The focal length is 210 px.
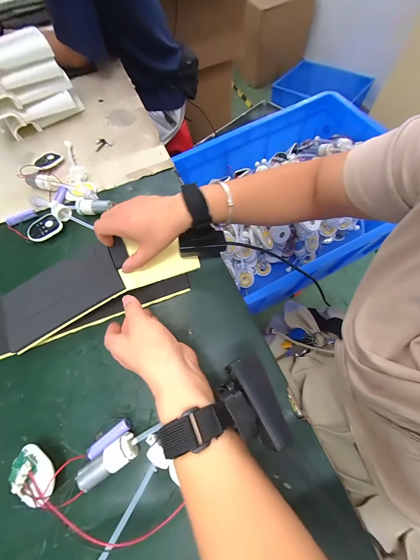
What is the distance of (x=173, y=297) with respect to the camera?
1.066 ft

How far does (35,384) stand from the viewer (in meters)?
0.284

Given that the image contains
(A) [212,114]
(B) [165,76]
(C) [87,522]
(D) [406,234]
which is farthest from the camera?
(A) [212,114]

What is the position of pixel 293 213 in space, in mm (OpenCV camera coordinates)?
(117, -94, 294)

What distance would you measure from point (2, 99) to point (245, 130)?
0.534 meters

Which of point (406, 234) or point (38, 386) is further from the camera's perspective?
point (38, 386)

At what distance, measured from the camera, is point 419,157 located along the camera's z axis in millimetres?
175

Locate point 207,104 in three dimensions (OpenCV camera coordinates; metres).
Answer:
(-0.015, -0.950, 1.128)

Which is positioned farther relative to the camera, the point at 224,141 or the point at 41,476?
the point at 224,141

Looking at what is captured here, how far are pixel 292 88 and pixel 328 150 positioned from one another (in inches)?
48.74

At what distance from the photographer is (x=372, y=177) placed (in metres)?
0.222

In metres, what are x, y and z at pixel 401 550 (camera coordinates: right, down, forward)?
(0.269, 0.380, 0.293)

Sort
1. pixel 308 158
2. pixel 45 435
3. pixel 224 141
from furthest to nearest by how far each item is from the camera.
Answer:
pixel 308 158 → pixel 224 141 → pixel 45 435

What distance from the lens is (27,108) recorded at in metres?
0.464

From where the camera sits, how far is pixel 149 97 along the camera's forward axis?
0.803 meters

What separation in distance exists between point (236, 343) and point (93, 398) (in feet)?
0.662

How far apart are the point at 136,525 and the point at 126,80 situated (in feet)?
3.008

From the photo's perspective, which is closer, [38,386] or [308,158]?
[38,386]

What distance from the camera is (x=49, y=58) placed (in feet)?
1.404

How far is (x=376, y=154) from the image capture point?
216 mm

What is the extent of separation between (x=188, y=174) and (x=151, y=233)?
38.1 cm

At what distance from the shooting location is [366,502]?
0.958 ft

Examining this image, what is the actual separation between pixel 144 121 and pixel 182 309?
48.2cm
